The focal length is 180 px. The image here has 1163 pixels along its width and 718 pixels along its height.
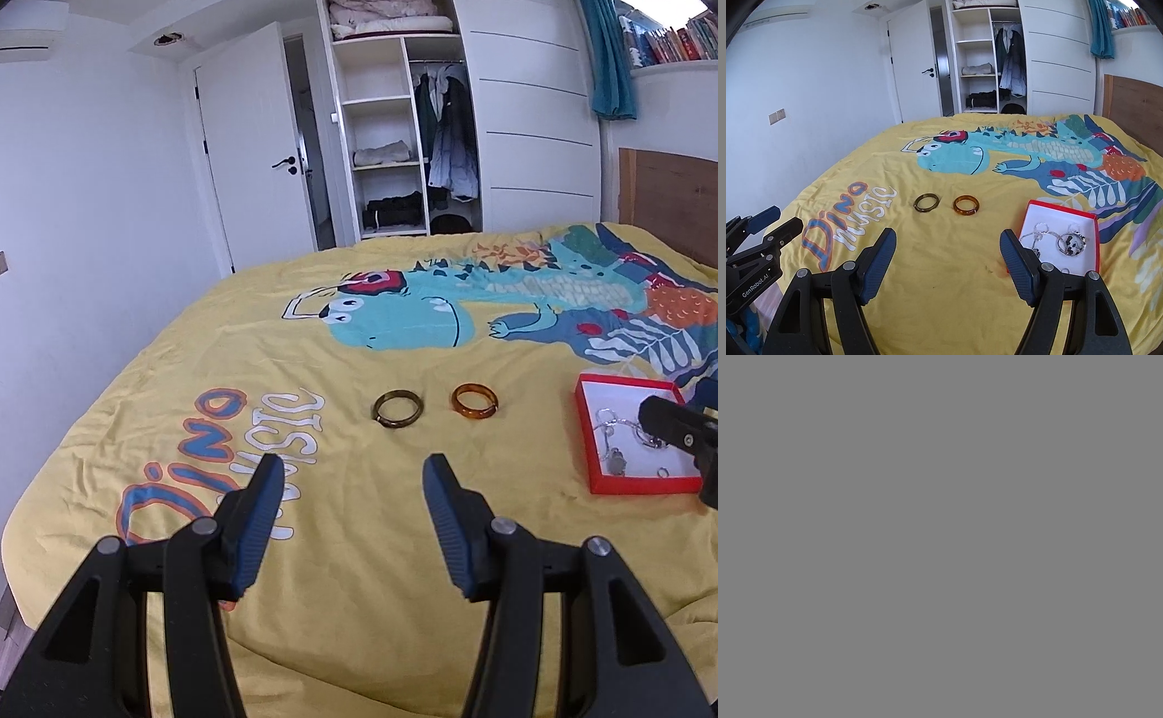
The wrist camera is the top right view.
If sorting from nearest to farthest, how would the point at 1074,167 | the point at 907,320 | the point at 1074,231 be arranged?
the point at 907,320 → the point at 1074,231 → the point at 1074,167

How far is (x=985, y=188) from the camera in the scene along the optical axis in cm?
54.5

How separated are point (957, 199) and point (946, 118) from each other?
94.5 cm

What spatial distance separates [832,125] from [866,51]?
3.755 ft

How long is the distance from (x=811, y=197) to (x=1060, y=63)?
6.725ft

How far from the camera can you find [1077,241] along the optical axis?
31.4cm

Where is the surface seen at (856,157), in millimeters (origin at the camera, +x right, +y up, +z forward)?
(-524, 118, 940)

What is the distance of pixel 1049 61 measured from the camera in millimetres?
1111

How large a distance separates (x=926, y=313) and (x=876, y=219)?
0.311 metres

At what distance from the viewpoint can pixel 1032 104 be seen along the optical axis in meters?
1.397

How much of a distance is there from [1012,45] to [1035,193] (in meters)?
1.533

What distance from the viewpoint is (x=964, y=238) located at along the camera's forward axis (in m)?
0.400

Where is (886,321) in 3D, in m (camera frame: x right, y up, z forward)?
(-0.112, -0.268, 0.231)

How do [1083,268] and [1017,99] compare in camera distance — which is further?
[1017,99]

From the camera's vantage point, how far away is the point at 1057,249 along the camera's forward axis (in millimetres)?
321

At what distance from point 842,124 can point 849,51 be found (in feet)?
3.078

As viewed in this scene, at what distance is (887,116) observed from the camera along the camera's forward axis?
2388 millimetres

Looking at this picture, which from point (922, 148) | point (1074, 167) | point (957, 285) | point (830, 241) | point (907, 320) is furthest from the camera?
point (922, 148)

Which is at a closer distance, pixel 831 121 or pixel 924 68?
pixel 831 121

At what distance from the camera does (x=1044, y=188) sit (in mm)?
498

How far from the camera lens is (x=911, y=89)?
2083mm

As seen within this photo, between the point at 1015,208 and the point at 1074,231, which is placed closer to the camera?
the point at 1074,231

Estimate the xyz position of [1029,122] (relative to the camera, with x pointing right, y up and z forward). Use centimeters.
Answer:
(58.7, 38.7, 106.8)
